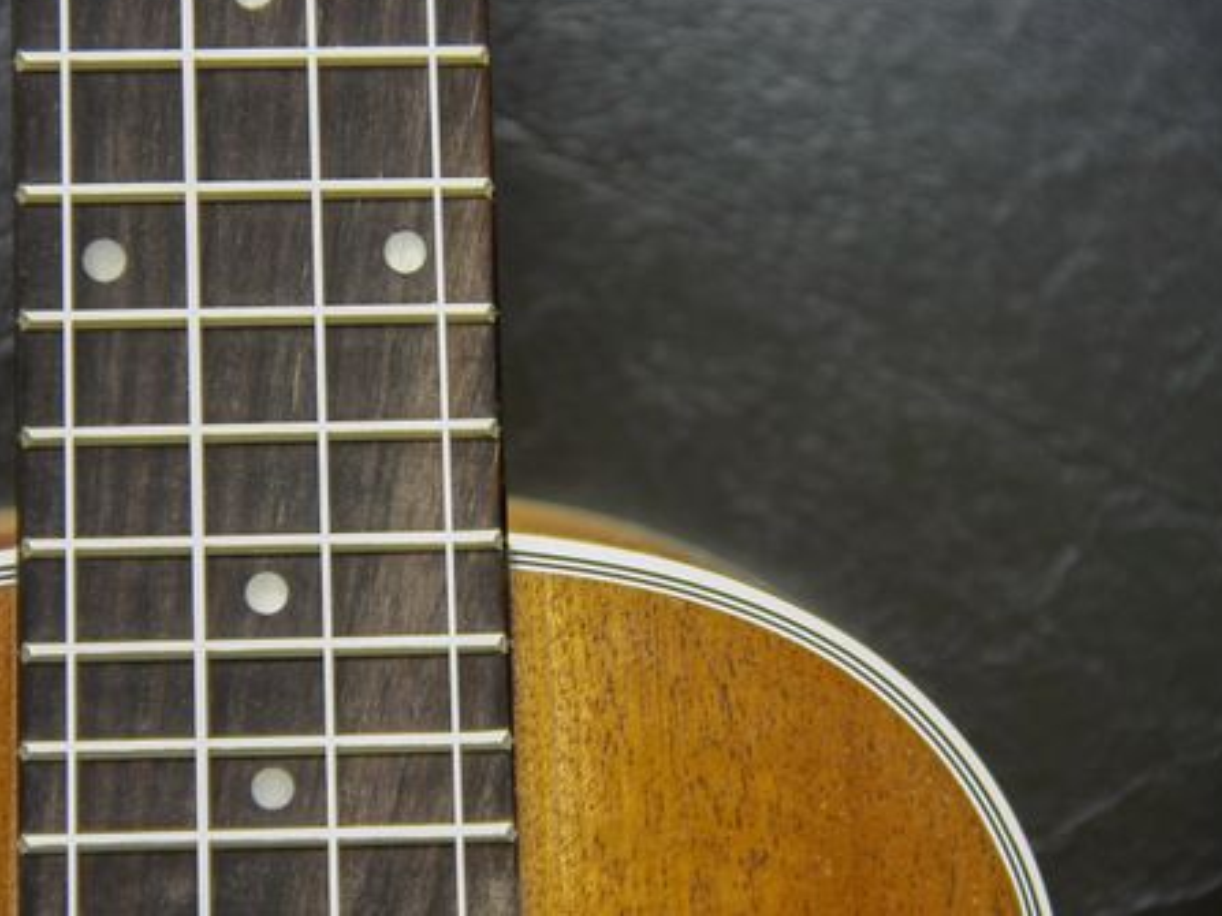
How far back from the lens is the fret wire near (274, 835)? [mm] Leave out the unit.
Answer: 255
